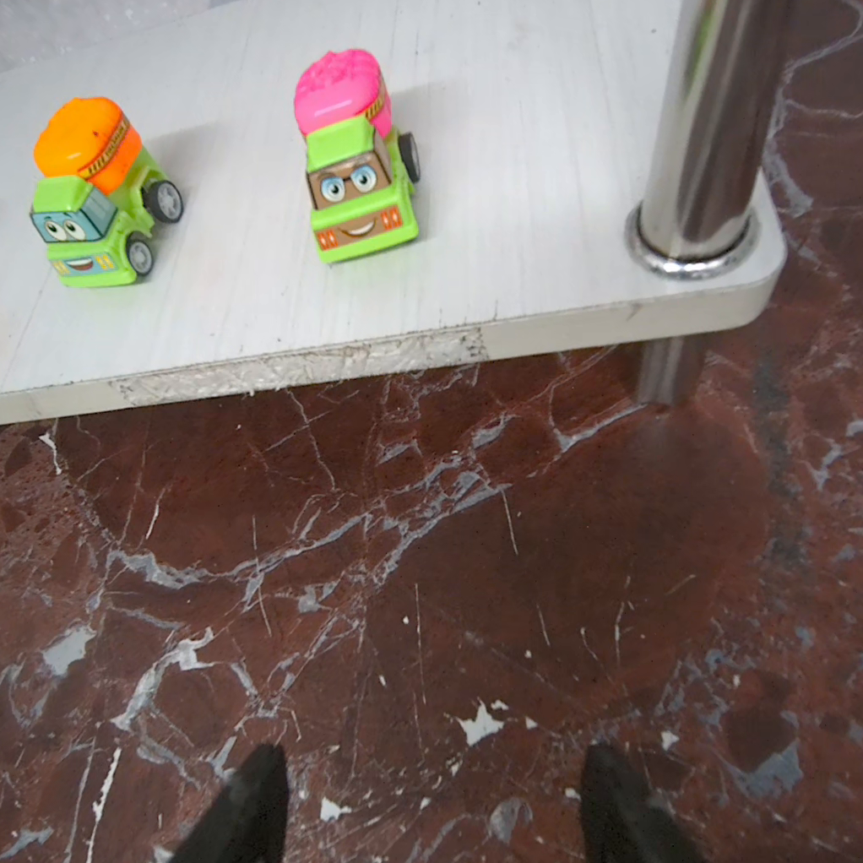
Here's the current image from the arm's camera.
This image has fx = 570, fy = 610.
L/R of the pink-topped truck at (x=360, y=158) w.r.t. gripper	left
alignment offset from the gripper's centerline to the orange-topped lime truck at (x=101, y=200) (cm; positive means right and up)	(-9.7, 7.1)
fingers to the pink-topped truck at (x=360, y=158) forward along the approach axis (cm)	10.1
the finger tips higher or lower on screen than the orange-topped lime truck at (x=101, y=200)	lower
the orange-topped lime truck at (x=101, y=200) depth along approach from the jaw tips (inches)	5.1
